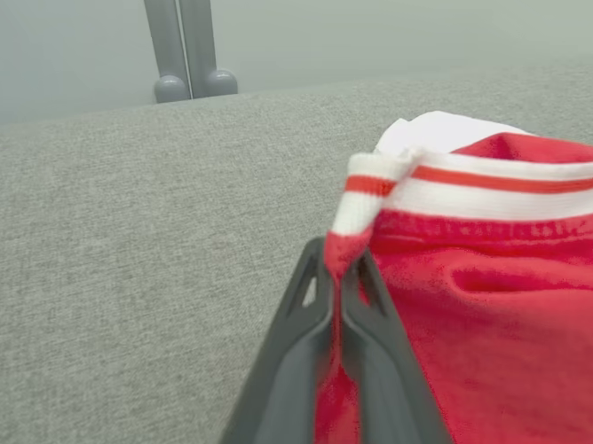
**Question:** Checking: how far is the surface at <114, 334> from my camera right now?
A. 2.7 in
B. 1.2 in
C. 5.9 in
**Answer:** C.

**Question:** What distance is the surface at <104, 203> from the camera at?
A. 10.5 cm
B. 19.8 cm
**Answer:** B.

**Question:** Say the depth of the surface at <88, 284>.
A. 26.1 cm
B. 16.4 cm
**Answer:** B.

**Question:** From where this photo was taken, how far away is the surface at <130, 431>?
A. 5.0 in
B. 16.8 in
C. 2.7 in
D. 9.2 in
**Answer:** A.

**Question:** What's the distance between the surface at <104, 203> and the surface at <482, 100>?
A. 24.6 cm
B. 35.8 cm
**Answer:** A.

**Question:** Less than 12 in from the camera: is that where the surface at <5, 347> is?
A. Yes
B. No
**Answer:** A.

